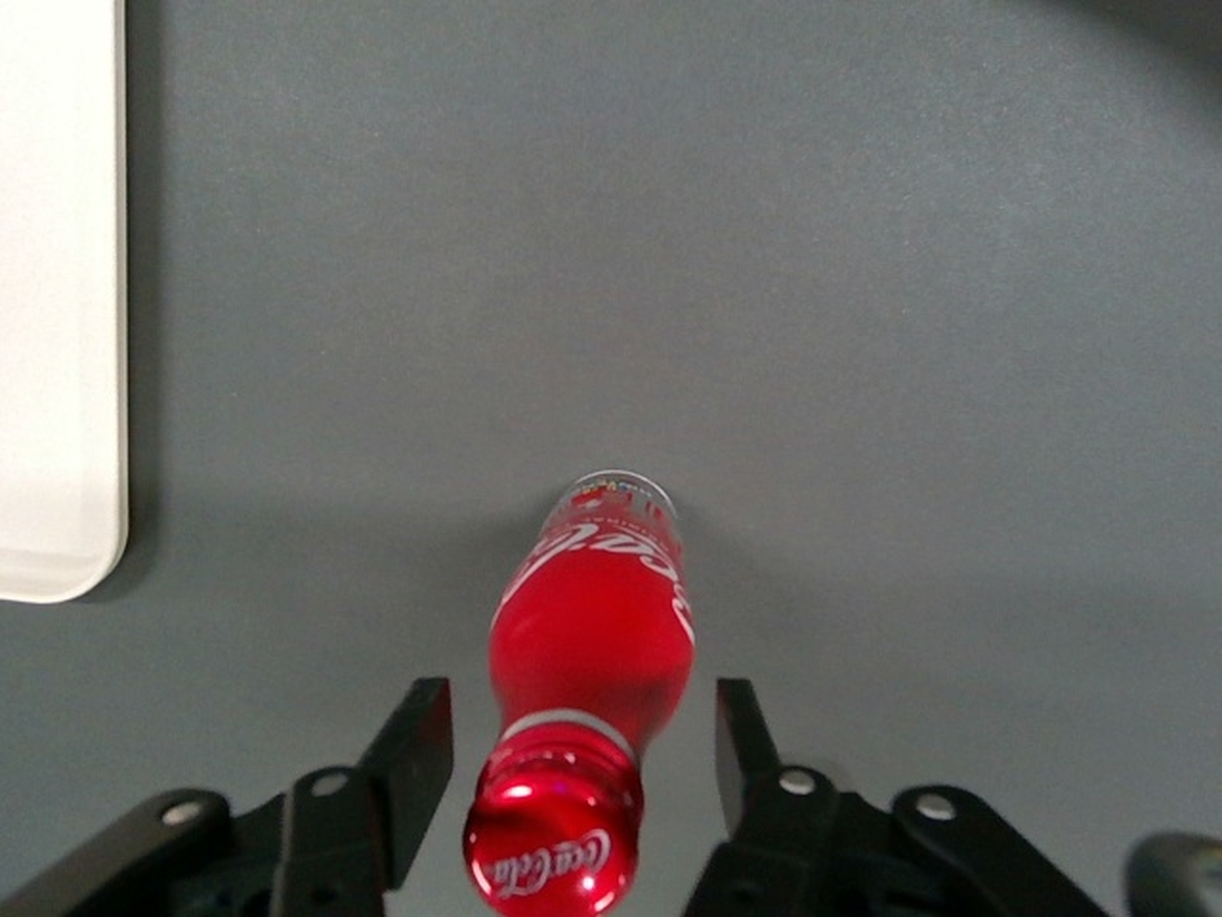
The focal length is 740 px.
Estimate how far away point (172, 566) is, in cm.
30.0
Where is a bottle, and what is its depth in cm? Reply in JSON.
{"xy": [592, 640], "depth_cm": 15.8}
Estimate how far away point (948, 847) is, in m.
0.089
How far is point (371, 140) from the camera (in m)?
0.270
